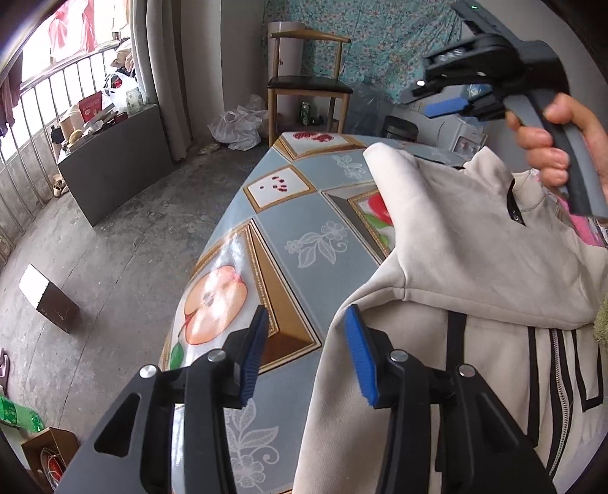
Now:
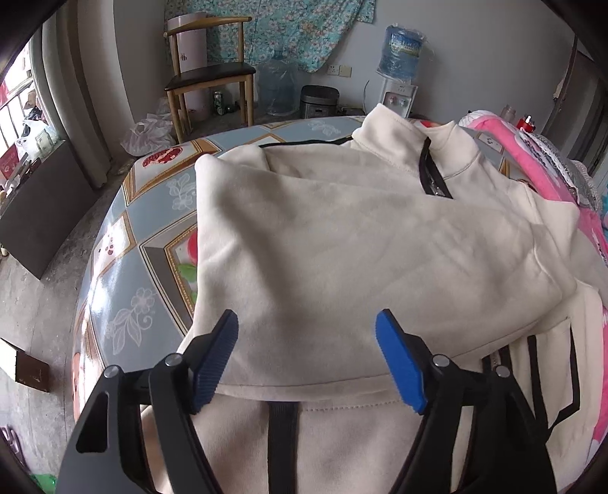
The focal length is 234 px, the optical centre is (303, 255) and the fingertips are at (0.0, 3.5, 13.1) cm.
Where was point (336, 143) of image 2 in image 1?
[455, 168]
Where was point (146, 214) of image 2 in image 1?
[319, 172]
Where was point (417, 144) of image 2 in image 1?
[507, 182]
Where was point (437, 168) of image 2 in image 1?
[516, 203]
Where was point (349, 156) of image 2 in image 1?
[465, 179]
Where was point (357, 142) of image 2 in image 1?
[468, 171]
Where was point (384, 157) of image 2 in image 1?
[485, 187]
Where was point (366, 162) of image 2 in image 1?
[475, 187]
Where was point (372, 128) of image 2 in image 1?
[479, 163]
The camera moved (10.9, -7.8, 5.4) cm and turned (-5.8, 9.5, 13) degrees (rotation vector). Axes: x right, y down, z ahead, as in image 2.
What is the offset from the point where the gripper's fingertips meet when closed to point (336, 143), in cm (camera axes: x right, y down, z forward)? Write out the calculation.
Match in image 1: (455, 168)
Lens distortion: too large to triangulate
Depth ≈ 25.9 cm
Right of the camera ≈ 4.0 cm
Down from the camera ≈ -13.6 cm
Offset = (right, down, depth) - fingertips = (4.0, -13.6, 25.9) - (0.0, 3.5, 13.1) = (4.0, -17.1, 12.8) cm
Would the fingertips close on that exact spot? no
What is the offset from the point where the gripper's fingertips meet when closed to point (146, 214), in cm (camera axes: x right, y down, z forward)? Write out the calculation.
Match in image 1: (319, 172)
Lens distortion: too large to triangulate
Depth ≈ 19.3 cm
Right of the camera ≈ -15.7 cm
Down from the camera ≈ -4.1 cm
Offset = (right, down, depth) - fingertips = (-15.7, -4.1, 19.3) - (0.0, 3.5, 13.1) = (-15.7, -7.6, 6.2) cm
Would the fingertips close on that exact spot? no
